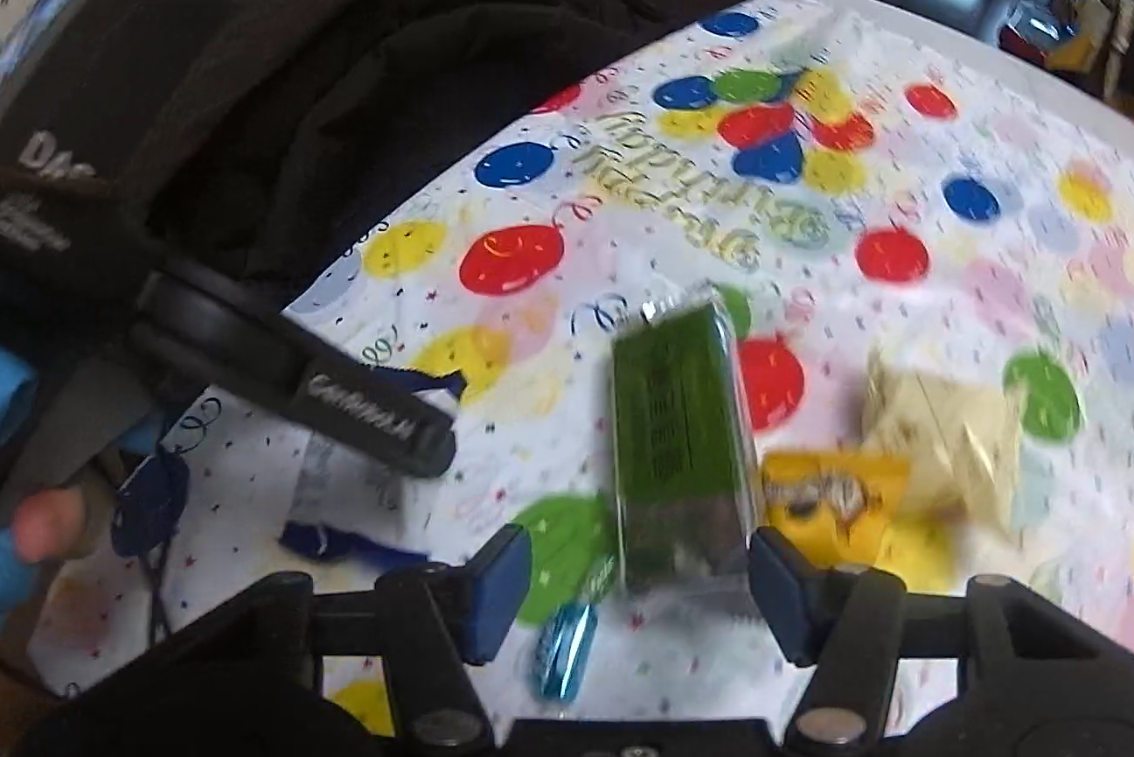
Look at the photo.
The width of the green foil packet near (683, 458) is 4.8 centimetres.
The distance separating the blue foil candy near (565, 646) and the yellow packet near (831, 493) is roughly 10.0 centimetres.
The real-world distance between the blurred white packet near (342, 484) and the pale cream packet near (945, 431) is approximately 22.4 centimetres.
